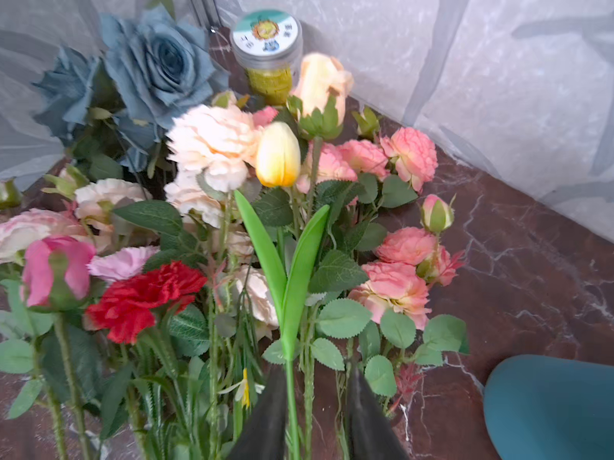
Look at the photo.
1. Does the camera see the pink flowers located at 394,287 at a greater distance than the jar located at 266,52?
No
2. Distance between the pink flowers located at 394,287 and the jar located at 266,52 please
Approximately 26.9cm
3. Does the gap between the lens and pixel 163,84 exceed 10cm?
Yes
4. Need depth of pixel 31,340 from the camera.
Approximately 23.5cm
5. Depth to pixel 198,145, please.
Approximately 18.5cm
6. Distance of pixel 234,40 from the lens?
Approximately 30.1cm
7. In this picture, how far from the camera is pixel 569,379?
Approximately 17.4cm
